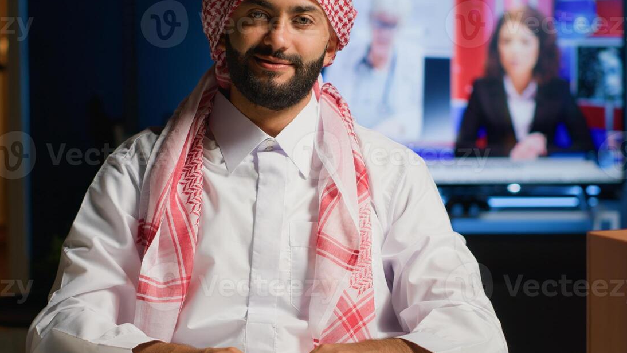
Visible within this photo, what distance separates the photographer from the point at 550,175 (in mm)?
4818

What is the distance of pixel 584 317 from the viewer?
2.99m

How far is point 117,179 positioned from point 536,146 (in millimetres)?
3265

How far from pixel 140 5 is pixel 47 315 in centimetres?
346

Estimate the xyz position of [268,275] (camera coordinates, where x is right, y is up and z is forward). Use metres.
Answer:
(-0.09, -0.21, 1.93)

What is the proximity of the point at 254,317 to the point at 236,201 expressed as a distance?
0.26 m

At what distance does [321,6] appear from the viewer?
6.75 feet

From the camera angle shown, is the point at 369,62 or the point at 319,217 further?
the point at 369,62

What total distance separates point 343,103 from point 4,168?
3.54 metres

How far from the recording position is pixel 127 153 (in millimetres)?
2020

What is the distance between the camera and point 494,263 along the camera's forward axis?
10.5 ft

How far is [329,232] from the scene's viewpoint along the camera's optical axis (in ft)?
6.25

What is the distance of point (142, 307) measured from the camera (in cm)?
180

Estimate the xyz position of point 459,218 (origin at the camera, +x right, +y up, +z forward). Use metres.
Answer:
(0.77, -0.22, 4.90)

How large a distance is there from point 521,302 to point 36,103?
3.07m

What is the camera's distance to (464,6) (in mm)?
4788

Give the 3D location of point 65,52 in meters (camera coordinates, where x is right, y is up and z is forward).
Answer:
(-1.35, 0.67, 4.95)

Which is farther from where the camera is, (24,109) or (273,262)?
(24,109)

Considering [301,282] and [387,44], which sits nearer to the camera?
[301,282]

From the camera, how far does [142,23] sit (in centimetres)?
495

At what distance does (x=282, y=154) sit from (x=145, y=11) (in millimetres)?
3128
